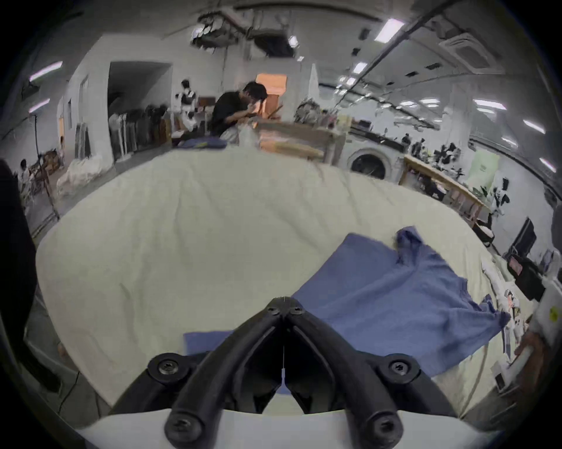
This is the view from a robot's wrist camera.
the surface at x=192, y=351 depth value = 6.0 inches.
lens-to-surface at x=250, y=91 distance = 47.2 inches.
the surface at x=180, y=148 to the surface at x=250, y=91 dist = 38.0 inches.
the surface at x=174, y=226 to the surface at x=192, y=351 straight line = 9.9 inches.
the surface at x=399, y=334 camera distance = 7.9 inches.
the surface at x=174, y=226 z distance from camera = 12.3 inches.
lens-to-surface at x=363, y=157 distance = 51.4 inches.
